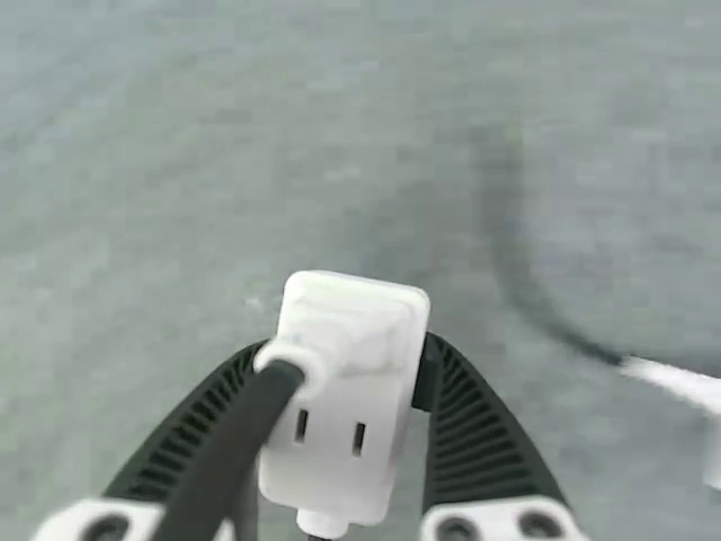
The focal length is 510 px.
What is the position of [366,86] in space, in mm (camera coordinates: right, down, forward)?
(5, -81, 232)

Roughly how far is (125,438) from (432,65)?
205 millimetres

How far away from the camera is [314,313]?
0.390ft

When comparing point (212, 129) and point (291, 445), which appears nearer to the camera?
point (291, 445)

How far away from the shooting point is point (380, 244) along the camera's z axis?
0.22m

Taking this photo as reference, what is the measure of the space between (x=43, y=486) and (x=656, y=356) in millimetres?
248

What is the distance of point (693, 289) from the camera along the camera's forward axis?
21.3cm

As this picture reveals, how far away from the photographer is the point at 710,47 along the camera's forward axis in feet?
0.77

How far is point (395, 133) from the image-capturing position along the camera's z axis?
8.97 inches

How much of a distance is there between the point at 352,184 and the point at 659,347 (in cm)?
14.3

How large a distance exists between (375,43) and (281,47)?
44 millimetres

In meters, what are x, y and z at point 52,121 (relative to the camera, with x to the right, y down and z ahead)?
(-0.136, -0.065, 0.231)

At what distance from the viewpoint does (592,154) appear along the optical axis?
0.23 metres

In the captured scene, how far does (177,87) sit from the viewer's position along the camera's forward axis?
233mm

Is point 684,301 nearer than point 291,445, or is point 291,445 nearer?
point 291,445

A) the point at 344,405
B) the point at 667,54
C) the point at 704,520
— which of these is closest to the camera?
the point at 344,405

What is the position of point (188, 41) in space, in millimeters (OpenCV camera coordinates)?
(-77, -104, 238)

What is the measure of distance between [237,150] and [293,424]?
14.4cm

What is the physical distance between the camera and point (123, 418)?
0.20m

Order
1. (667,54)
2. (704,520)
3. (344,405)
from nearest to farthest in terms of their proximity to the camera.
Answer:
(344,405)
(704,520)
(667,54)

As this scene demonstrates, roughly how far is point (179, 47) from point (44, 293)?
0.12 meters

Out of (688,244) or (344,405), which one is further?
(688,244)

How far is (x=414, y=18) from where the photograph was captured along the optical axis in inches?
9.40
